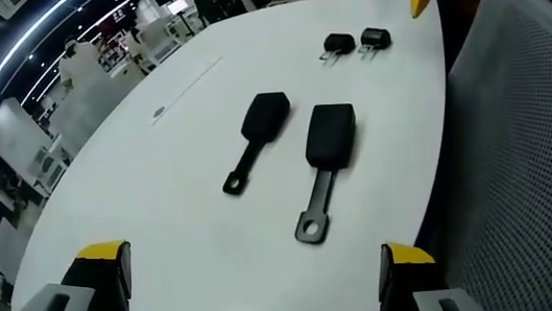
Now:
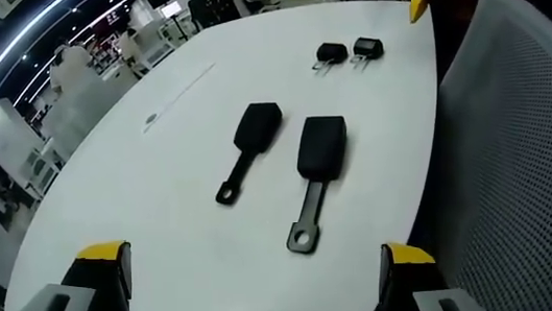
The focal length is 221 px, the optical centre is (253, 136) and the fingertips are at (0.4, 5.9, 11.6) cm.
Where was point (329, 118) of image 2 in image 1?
[337, 106]
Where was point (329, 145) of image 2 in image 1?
[338, 132]
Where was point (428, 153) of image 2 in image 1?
[438, 141]
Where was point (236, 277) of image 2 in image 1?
[242, 269]
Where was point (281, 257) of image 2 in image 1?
[289, 248]
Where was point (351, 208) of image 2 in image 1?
[361, 196]
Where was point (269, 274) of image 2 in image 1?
[277, 267]
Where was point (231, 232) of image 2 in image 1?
[238, 224]
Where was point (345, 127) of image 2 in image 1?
[354, 115]
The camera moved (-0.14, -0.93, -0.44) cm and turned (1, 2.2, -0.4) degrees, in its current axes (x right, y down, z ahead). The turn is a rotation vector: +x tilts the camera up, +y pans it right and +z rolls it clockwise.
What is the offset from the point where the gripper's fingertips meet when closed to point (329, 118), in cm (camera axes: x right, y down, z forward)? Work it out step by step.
In image 1: (337, 106)
Lens distortion: small
Without the rotation = (337, 106) rotated by (-1, -2.2, 0.4) degrees = (327, 111)
Shift in y = 111 - 118 = -7 px, too small to triangulate
Depth by eye ≈ 25.3 cm
Right of the camera ≈ 9.1 cm
Down from the camera ≈ -2.2 cm
Offset = (right, down, depth) - fingertips = (9.1, -2.2, 25.3) - (0.4, 5.9, 11.6) = (8.7, -8.1, 13.7) cm
Between the fingers? no
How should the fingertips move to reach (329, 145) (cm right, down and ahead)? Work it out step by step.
In image 1: (338, 132)
Lens distortion: small
Without the rotation = (338, 132) rotated by (-1, -2.2, 0.4) degrees = (328, 136)
Shift in y = 136 - 145 = -9 px, too small to triangulate
Depth by eye ≈ 23.3 cm
Right of the camera ≈ 8.3 cm
Down from the camera ≈ 0.9 cm
Offset = (right, down, depth) - fingertips = (8.3, 0.9, 23.3) - (0.4, 5.9, 11.6) = (7.9, -5.0, 11.7) cm
Between the fingers? no
